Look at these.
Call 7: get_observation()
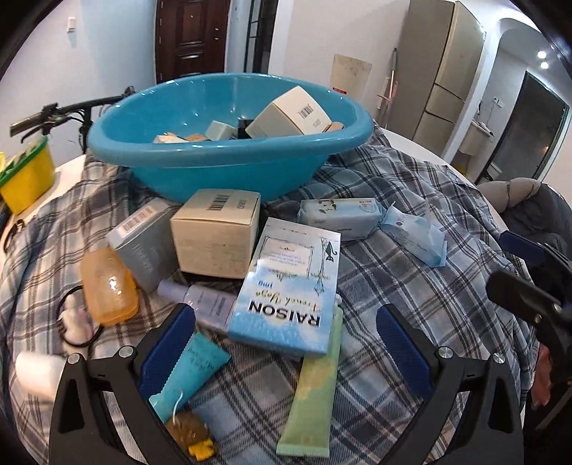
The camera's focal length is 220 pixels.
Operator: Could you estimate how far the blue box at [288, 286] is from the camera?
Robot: 0.13 metres
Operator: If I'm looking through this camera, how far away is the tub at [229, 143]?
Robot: 0.12 metres
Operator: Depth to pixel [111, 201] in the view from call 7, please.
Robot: 0.19 metres
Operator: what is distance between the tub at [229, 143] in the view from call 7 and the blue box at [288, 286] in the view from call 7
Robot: 0.09 metres
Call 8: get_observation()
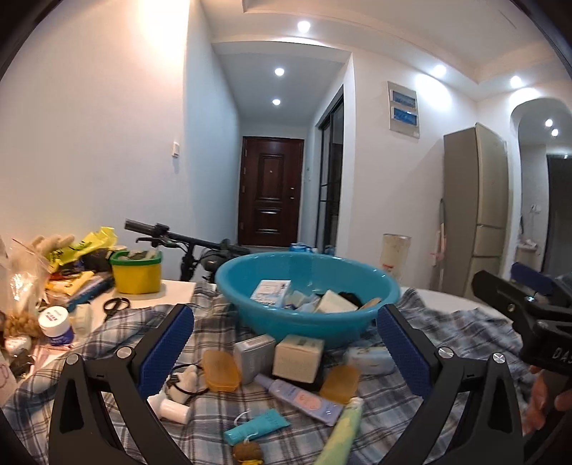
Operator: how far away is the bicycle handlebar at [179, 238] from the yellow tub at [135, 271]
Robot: 0.26 metres
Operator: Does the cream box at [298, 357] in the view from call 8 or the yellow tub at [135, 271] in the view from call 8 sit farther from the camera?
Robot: the yellow tub
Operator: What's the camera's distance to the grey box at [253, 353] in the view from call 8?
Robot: 0.23 metres
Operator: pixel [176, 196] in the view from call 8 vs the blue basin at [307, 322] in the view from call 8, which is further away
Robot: pixel [176, 196] in the view from call 8
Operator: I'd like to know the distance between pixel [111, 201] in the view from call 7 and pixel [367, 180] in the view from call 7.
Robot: 0.30 metres
